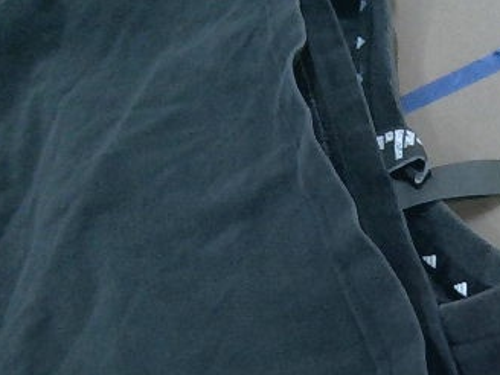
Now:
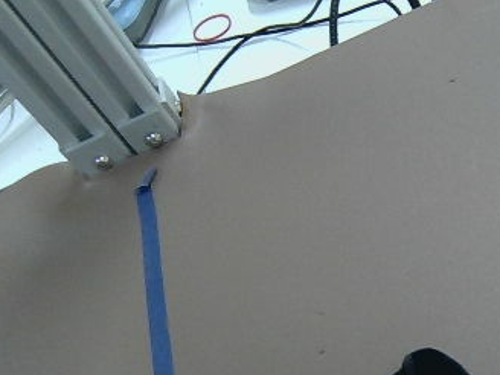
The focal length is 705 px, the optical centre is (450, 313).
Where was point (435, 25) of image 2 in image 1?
out of view
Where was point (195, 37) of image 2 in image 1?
out of view
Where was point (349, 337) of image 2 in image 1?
out of view
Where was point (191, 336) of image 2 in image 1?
out of view
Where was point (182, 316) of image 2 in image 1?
out of view
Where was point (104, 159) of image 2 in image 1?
out of view
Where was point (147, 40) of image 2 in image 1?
out of view
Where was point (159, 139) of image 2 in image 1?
out of view
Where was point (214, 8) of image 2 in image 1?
out of view
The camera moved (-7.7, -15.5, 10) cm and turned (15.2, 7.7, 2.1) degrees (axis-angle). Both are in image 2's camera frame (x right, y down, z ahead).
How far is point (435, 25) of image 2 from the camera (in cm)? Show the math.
Same point in image 1: out of view, so can't triangulate
Depth by eye ≈ 42.5 cm
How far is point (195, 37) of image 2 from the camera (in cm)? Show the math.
Same point in image 1: out of view, so can't triangulate
Depth by eye ≈ 70.2 cm
